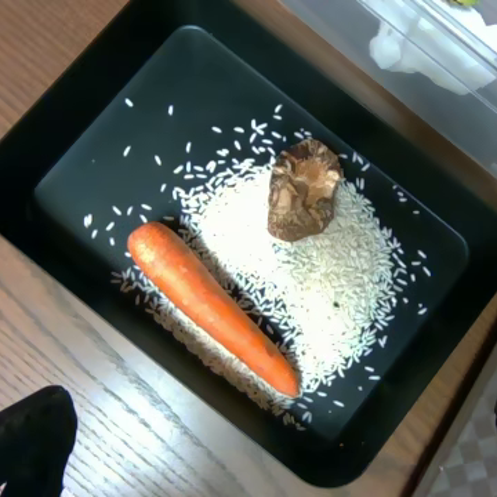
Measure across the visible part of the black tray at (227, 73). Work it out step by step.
True size ≈ 27.1 cm
Edge pixels: (62, 77), (434, 373)
Size in pixels = √((434 - 62)² + (373 - 77)²) = 475 px
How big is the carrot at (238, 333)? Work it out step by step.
True size ≈ 13.4 cm
Edge pixels: (135, 230), (297, 392)
Size in pixels = √((297 - 135)² + (392 - 230)²) = 229 px
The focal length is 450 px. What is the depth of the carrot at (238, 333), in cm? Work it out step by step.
Distance from the camera = focal length × true size / size in pixels = 450 × 13.4 / 229 = 26.3 cm
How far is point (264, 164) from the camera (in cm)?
29.1
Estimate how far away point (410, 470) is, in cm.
28.1
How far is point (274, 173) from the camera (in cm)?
27.4
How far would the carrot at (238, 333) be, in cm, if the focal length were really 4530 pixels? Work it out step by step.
Distance from the camera = focal length × true size / size in pixels = 4530 × 13.4 / 229 = 265.1 cm
